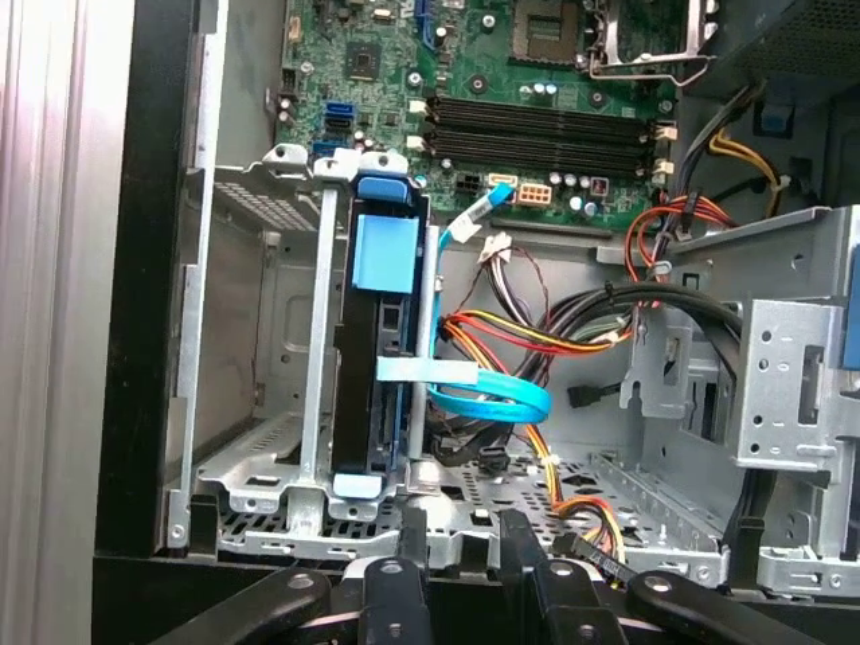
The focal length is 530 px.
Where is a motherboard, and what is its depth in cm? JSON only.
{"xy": [479, 88], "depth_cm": 32.4}
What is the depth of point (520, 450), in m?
0.341
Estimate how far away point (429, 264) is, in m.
0.198
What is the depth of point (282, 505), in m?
0.196
